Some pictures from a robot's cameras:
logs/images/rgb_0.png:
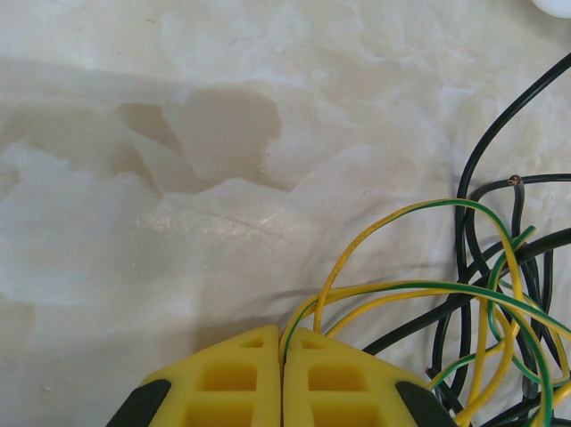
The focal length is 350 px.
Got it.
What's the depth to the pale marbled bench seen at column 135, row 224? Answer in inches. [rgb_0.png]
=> 3.0 inches.
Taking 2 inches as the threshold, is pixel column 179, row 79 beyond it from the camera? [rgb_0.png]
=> yes
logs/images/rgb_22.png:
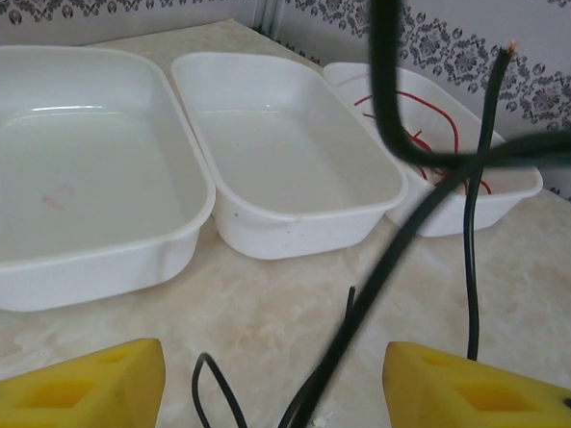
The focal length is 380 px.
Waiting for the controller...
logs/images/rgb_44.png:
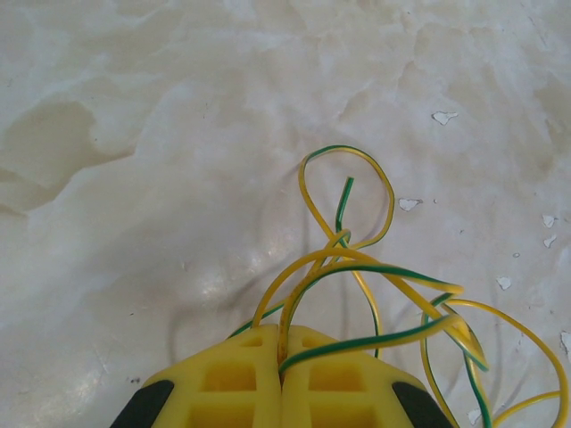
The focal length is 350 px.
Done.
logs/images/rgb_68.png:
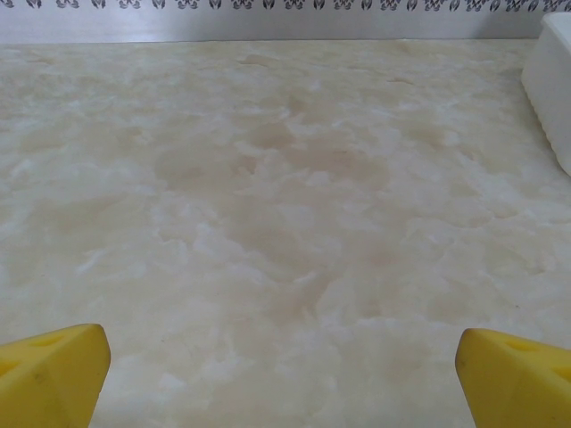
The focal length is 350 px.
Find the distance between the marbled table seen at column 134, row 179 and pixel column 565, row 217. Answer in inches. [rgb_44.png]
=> That's roughly 7.7 inches.
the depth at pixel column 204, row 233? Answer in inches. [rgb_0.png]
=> Estimated at 3.3 inches.
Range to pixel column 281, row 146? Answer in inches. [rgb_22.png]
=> About 16.4 inches from the camera.
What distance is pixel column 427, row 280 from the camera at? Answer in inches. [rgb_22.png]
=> Looks like 12.9 inches.
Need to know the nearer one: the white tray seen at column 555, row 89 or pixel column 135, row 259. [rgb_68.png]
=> Pixel column 135, row 259.
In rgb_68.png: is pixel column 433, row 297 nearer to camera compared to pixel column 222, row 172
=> yes
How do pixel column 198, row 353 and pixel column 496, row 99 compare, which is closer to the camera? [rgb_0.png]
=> It looks like pixel column 198, row 353 is nearer.
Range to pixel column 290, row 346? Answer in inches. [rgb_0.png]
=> Somewhere near 3.1 inches.
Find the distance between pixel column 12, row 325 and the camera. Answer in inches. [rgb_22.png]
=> Looks like 8.6 inches.
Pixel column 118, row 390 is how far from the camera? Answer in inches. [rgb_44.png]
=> 3.6 inches from the camera.
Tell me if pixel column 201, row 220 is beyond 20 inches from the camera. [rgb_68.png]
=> no
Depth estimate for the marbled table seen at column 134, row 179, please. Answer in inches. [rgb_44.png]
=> Looks like 4.3 inches.
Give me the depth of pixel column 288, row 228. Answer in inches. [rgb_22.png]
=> Its depth is about 10.2 inches.
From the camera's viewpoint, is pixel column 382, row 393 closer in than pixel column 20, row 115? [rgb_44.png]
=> yes
